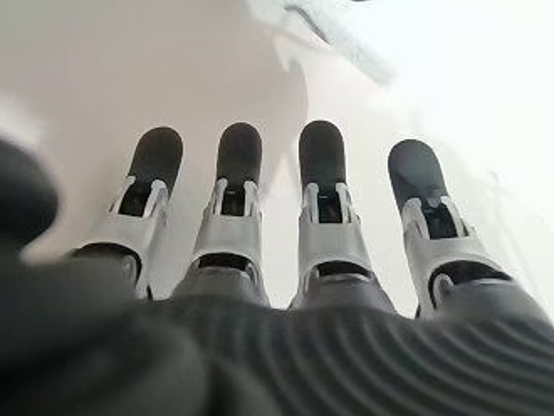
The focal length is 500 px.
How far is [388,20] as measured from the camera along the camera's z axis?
54.4 cm

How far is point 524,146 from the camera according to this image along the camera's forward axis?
1.908 ft

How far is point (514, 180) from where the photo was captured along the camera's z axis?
0.598m

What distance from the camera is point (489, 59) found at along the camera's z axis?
21.52 inches

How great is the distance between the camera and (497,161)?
593 millimetres

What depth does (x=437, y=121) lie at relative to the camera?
1.913 ft

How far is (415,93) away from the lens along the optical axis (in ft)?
1.881
